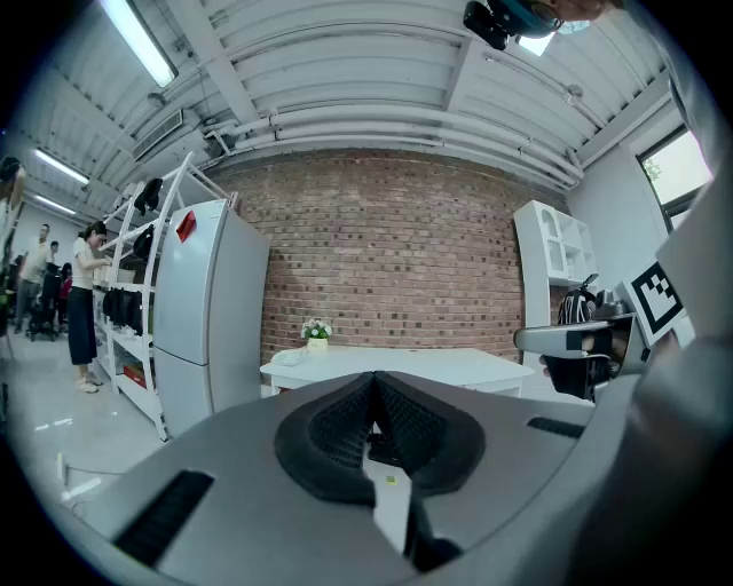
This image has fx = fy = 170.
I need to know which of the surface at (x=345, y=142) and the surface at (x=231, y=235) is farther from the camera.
surface at (x=345, y=142)
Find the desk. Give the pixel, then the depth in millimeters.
(x=400, y=363), 847 millimetres
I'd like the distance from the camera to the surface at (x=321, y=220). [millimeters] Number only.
1285
